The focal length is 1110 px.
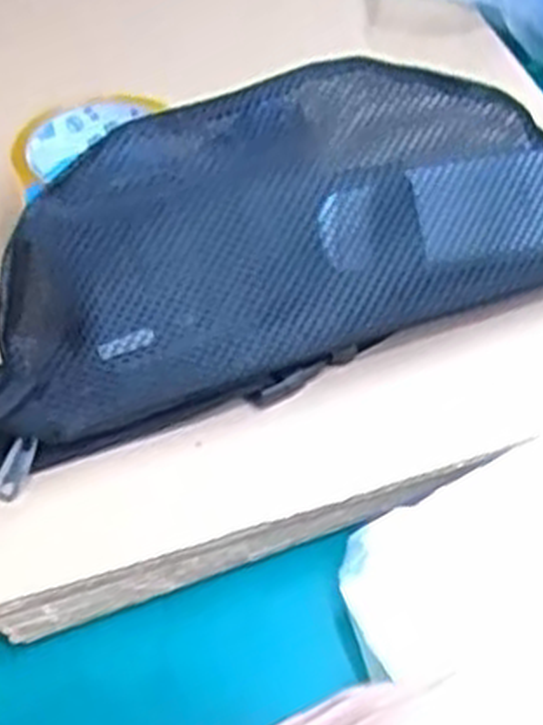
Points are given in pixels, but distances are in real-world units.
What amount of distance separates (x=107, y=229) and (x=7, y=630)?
18.0 cm

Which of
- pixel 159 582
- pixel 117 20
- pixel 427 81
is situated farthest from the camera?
pixel 117 20

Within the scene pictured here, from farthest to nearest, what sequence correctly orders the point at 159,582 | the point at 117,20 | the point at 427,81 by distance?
the point at 117,20
the point at 427,81
the point at 159,582

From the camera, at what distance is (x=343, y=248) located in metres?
0.52

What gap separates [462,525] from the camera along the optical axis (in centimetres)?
48.5

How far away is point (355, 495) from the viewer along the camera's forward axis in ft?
1.64

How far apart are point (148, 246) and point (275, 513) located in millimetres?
134

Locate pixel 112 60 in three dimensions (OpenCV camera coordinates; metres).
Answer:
(-0.124, -0.235, 0.852)

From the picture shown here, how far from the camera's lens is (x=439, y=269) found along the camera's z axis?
1.714 ft

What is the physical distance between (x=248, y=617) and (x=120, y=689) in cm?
6.3

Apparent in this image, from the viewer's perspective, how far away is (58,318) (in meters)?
0.51

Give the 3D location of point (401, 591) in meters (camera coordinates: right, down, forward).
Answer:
(0.054, 0.094, 0.474)

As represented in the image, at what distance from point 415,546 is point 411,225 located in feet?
0.49

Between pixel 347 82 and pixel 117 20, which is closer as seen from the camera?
pixel 347 82

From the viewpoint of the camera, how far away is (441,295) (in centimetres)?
52.4

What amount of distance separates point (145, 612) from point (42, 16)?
1.542 ft

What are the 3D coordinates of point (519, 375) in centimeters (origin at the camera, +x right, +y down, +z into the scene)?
(11.6, 0.6, 52.2)

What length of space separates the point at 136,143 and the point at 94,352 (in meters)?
0.10

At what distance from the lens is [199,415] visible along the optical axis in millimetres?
532

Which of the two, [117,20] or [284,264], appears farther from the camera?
[117,20]

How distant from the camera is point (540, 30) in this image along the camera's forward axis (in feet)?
2.24

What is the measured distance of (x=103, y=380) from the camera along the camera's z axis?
1.642 feet
